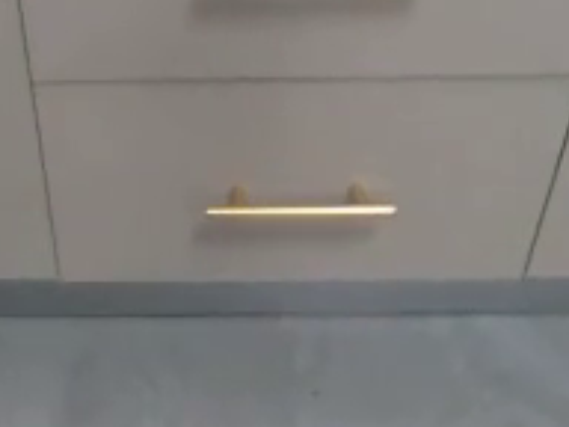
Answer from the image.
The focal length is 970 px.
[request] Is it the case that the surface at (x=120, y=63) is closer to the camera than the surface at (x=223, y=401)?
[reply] Yes
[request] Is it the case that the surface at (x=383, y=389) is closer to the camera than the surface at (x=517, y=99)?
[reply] No
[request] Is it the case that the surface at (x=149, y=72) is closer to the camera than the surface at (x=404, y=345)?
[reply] Yes
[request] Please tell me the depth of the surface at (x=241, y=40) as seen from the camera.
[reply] 710 mm
